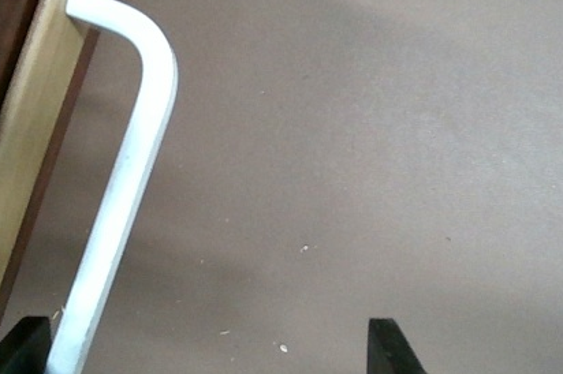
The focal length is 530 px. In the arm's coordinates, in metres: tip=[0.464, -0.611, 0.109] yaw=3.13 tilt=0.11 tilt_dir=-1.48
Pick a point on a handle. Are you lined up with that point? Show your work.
Handle: pixel (126, 168)
Spot straight below the gripper: (228, 269)
Offset right in the picture ~ -0.016 m
Offset up in the picture ~ 0.057 m
Picture right, in the arm's axes = (cos(yaw), sin(yaw)) = (cos(3.13), sin(3.13)) = (-1.000, 0.012)
Picture up, in the arm's axes = (-sin(yaw), cos(yaw)) = (-0.012, -1.000)
Move = offset right * picture right + offset up * picture up = -0.016 * (-1.000, 0.012) + 0.057 * (-0.012, -1.000) = (0.015, -0.057) m
Target = tip + move = (0.464, -0.611) + (0.015, -0.057) = (0.479, -0.668) m
Distance to move = sqrt(0.015**2 + (-0.057)**2) = 0.059 m
Lined up (within 0.02 m)? 0.059 >= 0.02, so no
